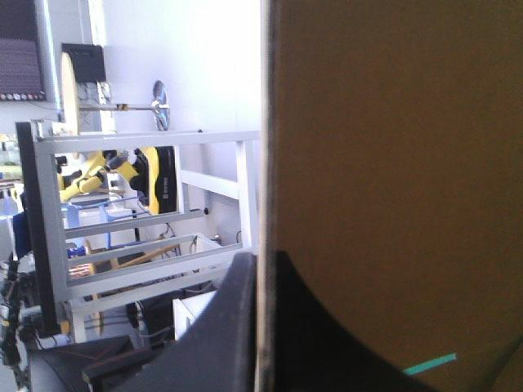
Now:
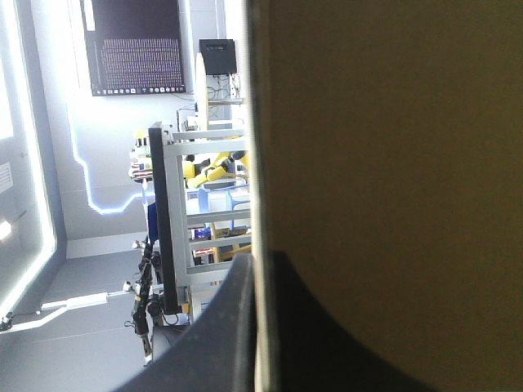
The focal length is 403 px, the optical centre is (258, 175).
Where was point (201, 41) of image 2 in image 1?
[63, 45]
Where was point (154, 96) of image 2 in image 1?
[7, 104]
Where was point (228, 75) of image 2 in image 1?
[96, 83]
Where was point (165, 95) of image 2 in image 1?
[21, 103]
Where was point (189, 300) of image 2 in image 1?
[69, 317]
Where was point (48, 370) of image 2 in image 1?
out of view
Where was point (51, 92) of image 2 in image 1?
out of view
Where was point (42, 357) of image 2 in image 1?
out of view
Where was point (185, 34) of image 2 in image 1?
[44, 36]
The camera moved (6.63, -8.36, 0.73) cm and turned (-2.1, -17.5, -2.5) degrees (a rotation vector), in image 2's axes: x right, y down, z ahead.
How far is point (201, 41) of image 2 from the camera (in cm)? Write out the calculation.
Match in image 1: (63, 45)
Lens distortion: small
Without the rotation = (63, 45) rotated by (2.1, 17.5, 2.5) degrees = (203, 36)
Disparity in y = 36 - 41 = -5 px, too small to triangulate
Estimated depth ~ 628.1 cm
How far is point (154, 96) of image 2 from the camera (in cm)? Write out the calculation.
Match in image 1: (7, 104)
Lens distortion: small
Without the rotation = (7, 104) rotated by (2.1, 17.5, 2.5) degrees = (156, 91)
Disparity in y = 91 - 96 = -5 px, too small to triangulate
Estimated depth ~ 637.6 cm
